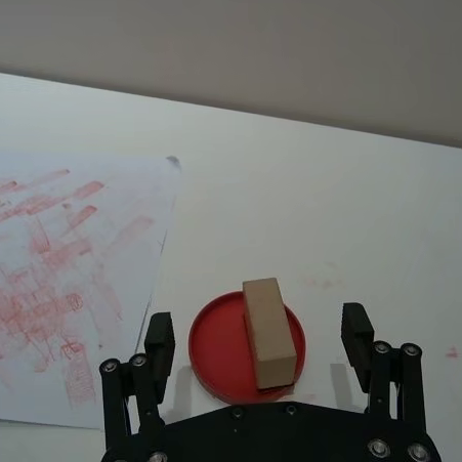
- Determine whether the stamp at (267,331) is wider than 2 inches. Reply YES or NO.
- NO
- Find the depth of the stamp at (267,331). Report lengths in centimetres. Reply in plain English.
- From the viewpoint of this photo, the stamp at (267,331) is 19.5 centimetres away.
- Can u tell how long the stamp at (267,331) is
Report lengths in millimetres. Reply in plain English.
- In real life, the stamp at (267,331) is about 55 millimetres long.
